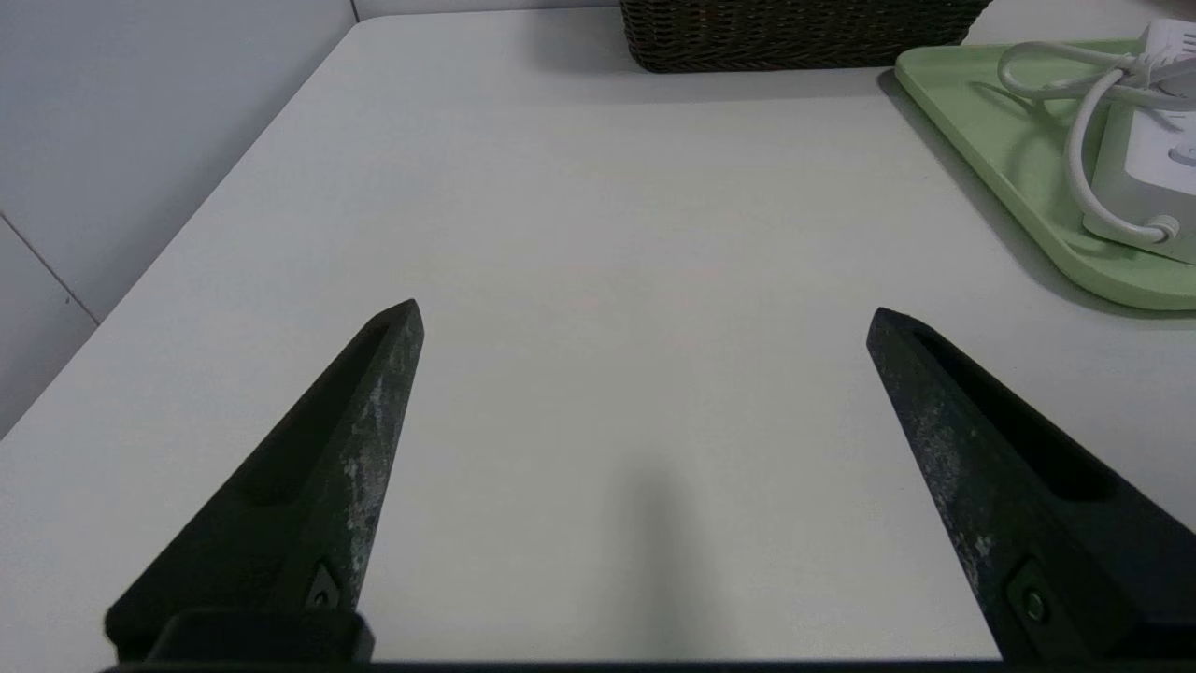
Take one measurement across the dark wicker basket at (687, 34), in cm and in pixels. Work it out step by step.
Physical size ≈ 23.4 cm
Edges: (626, 35), (964, 35)
Size in pixels = 964 − 626 = 338 px
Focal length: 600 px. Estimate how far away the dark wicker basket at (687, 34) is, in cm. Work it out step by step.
Depth = focal length × physical size ÷ size in pixels = 600 × 23.4 ÷ 338 = 41.5 cm
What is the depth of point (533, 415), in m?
0.22
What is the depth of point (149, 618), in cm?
6.0
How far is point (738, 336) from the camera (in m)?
0.24
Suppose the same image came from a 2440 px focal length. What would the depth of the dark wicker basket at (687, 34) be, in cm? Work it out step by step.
Depth = focal length × physical size ÷ size in pixels = 2440 × 23.4 ÷ 338 = 168.9 cm
